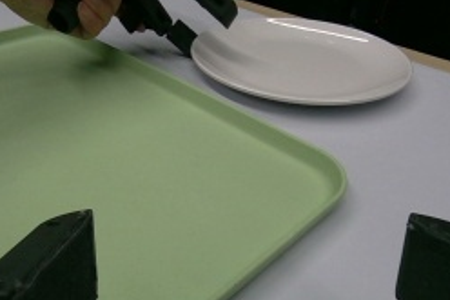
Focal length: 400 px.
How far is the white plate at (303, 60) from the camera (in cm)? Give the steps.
Real size ≈ 19.5 cm
Edge pixels: (192, 49), (410, 73)
Apparent size = √((410 − 192)² + (73 − 49)²) = 219 px
Depth = focal length × real size ÷ apparent size = 400 × 19.5 ÷ 219 = 35.6 cm
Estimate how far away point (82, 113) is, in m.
0.304
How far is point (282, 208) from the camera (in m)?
0.230
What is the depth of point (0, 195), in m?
0.235
